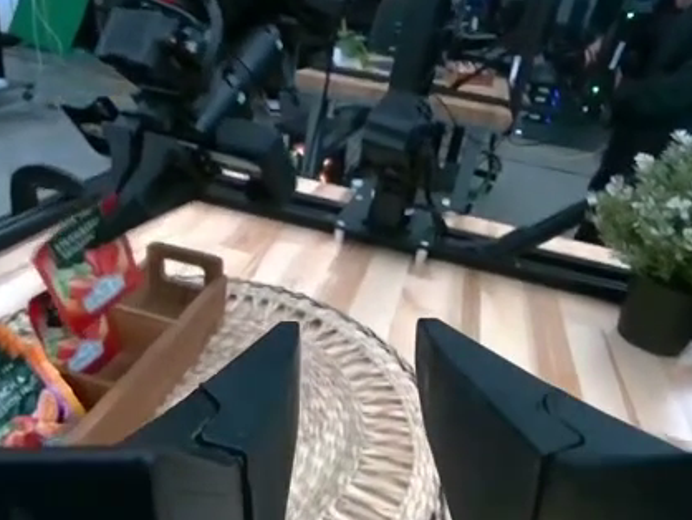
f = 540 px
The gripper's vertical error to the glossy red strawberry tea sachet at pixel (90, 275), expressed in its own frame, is 79 millimetres down.
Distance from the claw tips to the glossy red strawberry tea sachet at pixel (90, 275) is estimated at 290 millimetres.
